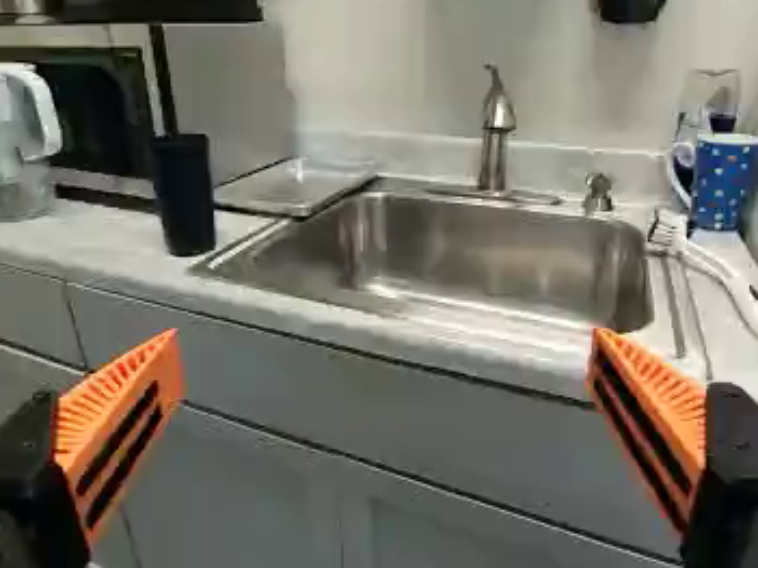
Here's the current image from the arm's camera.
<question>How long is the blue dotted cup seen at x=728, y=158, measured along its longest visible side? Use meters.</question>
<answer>0.145</answer>
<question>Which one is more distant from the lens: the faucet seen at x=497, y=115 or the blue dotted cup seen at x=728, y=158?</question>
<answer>faucet</answer>
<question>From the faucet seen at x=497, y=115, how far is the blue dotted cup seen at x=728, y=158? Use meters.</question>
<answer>0.374</answer>
